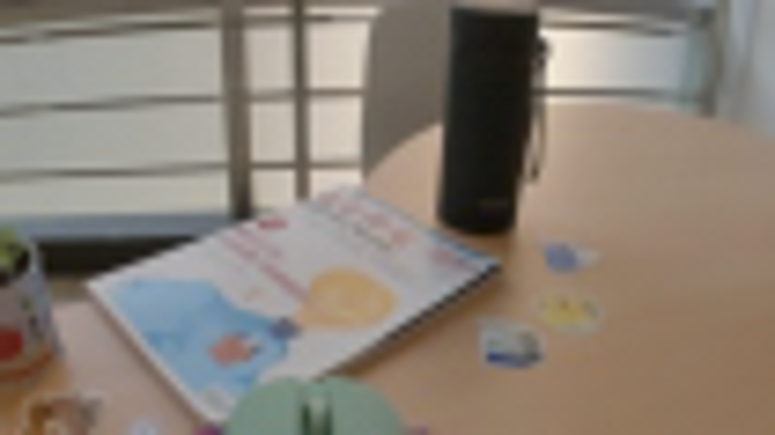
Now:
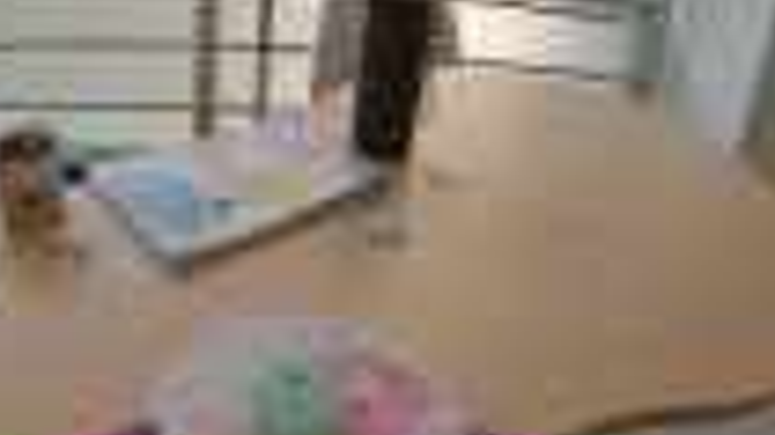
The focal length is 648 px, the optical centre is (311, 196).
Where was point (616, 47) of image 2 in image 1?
[674, 61]
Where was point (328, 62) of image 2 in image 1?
[378, 107]
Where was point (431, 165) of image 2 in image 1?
[545, 239]
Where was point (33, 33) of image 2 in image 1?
[43, 96]
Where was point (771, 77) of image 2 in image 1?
out of view
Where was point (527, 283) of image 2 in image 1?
[705, 400]
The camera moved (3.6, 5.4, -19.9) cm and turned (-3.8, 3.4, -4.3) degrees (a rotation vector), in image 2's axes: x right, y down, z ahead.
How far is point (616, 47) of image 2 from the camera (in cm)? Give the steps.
Same point in image 1: (674, 61)
Lens distortion: too large to triangulate
Depth by eye ~ 211.8 cm
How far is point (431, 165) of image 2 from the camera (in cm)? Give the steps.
Same point in image 1: (545, 239)
Lens distortion: too large to triangulate
Depth by eye ~ 80.2 cm
